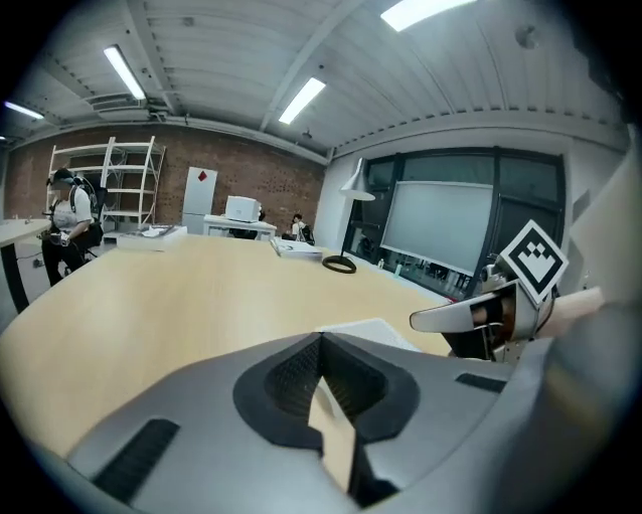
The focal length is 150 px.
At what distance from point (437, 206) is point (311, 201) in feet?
10.17

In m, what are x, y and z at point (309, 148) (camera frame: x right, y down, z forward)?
(-0.307, -2.888, 3.542)

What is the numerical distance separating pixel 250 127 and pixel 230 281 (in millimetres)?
4045

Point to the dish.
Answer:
[370, 330]

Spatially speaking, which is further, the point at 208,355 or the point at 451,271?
the point at 451,271

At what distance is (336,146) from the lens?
3.34 meters

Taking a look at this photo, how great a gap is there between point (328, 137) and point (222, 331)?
13.198 ft

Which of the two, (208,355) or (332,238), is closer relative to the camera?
(208,355)

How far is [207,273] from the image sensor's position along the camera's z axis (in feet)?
1.06

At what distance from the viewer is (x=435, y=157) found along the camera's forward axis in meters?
1.99

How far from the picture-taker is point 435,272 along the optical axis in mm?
2043

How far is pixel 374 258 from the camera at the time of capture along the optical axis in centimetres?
289.5

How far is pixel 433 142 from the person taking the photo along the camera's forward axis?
5.762 feet

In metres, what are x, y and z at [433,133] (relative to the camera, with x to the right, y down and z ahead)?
(1.652, -1.834, 1.572)

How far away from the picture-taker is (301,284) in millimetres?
404

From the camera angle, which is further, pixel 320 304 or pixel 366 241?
pixel 366 241

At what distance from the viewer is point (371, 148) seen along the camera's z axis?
2.59 meters

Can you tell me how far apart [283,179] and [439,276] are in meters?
3.90
